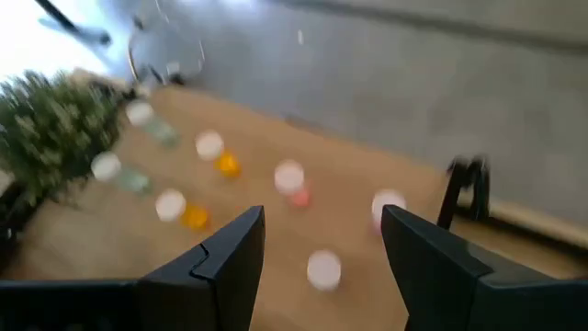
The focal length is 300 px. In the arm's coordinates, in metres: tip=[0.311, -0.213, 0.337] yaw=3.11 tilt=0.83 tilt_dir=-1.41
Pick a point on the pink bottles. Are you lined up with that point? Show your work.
Pink bottles: at (323, 268)
Going straight down, the gripper lands at: (353, 274)
Error right in the image: about -0.020 m
Error up in the image: about -0.002 m
Image right, in the arm's axes = (cos(yaw), sin(yaw)) = (cos(3.11), sin(3.11)) = (-1.000, 0.032)
Image up, in the arm's axes = (-sin(yaw), cos(yaw)) = (-0.032, -1.000)
Move = error right * image right + error up * image up = -0.020 * (-1.000, 0.032) + (-0.002) * (-0.032, -1.000) = (0.020, 0.001) m
Goal = tip + move = (0.311, -0.213) + (0.020, 0.001) = (0.331, -0.212) m
Distance to move = sqrt(0.020^2 + 0.001^2) = 0.02002 m
Lined up (within 0.02 m)? 0.02002 >= 0.02, so no
